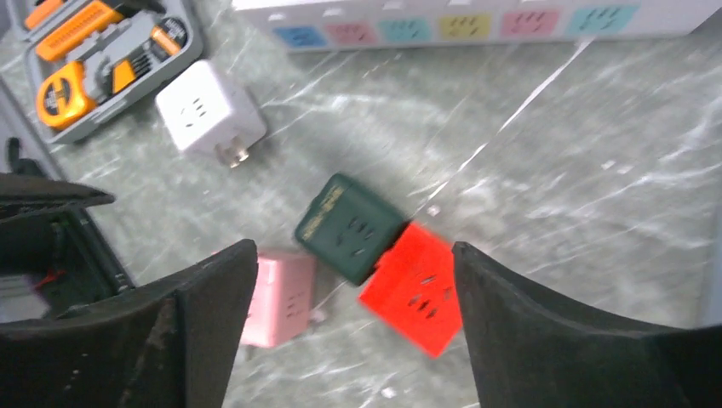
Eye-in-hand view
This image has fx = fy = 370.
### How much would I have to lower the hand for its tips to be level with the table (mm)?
I'd estimate 140 mm.

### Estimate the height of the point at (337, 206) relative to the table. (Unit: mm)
It's 59 mm up.

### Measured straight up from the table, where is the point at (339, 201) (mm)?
Its height is 60 mm.

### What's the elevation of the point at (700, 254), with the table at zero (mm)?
Its height is 0 mm.

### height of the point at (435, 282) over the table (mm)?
Its height is 65 mm.

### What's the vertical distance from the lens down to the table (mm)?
The camera is at 282 mm.

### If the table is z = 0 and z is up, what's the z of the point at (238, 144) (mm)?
Its height is 23 mm.

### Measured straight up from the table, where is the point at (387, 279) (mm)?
Its height is 68 mm.

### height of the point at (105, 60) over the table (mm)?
Its height is 15 mm.

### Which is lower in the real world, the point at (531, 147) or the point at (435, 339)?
It's the point at (531, 147).

